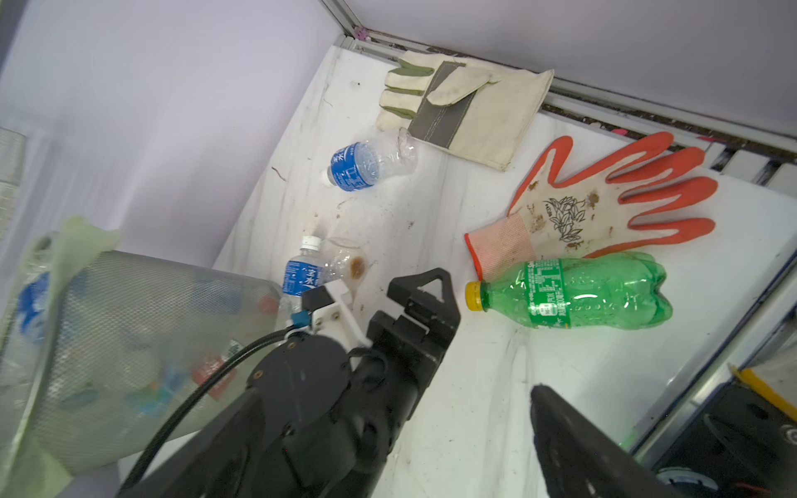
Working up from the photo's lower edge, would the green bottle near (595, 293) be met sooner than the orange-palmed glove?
yes
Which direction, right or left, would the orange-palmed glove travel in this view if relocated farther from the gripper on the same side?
right
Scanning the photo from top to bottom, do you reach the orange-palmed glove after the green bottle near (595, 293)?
no
